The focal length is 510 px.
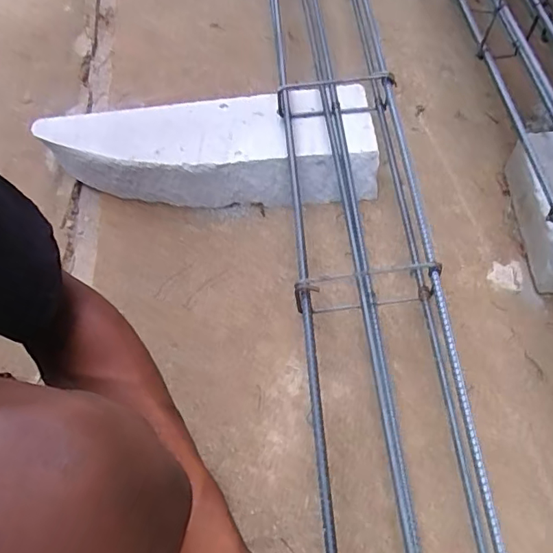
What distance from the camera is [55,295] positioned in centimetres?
33.6

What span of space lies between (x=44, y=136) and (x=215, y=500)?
2.021ft

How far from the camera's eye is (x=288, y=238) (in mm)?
709

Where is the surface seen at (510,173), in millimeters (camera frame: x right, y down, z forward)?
(330, -146, 720)

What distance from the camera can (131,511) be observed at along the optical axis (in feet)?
0.60

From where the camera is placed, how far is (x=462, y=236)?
0.68 m

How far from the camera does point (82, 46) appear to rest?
98.4 cm

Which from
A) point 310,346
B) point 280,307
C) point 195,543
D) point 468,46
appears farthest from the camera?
point 468,46

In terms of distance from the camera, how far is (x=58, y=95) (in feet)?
2.97

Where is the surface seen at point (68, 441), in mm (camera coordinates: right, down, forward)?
(-72, 57, 178)

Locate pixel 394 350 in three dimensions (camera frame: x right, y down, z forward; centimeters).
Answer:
(14.5, 9.0, 62.4)

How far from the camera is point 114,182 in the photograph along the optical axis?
74.5 centimetres

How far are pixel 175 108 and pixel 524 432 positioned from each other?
63.3 centimetres

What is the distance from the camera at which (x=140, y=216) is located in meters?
0.76

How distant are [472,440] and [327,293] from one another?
0.28 metres

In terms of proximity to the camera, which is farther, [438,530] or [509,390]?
[509,390]

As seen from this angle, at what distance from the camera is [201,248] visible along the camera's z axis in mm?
715

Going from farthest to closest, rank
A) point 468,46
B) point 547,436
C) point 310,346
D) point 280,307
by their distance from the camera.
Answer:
1. point 468,46
2. point 280,307
3. point 547,436
4. point 310,346

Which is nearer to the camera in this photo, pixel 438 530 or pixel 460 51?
pixel 438 530

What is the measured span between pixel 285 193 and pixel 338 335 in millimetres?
213

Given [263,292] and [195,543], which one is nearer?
[195,543]

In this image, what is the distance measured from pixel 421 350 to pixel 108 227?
0.48 m

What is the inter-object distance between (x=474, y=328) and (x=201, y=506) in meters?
0.43
